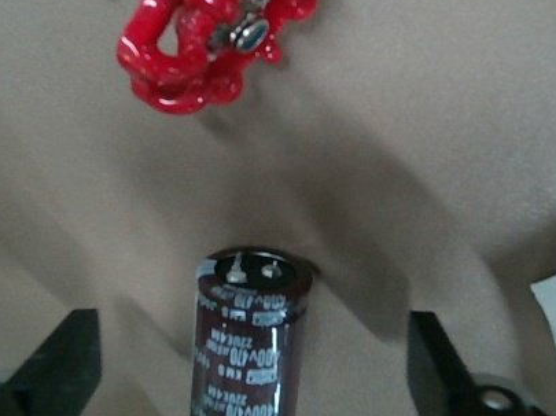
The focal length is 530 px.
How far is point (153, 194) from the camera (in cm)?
15.4
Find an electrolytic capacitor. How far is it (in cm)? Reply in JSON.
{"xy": [250, 289], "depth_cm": 13.4}
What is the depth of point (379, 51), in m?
0.138
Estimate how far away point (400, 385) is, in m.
0.160
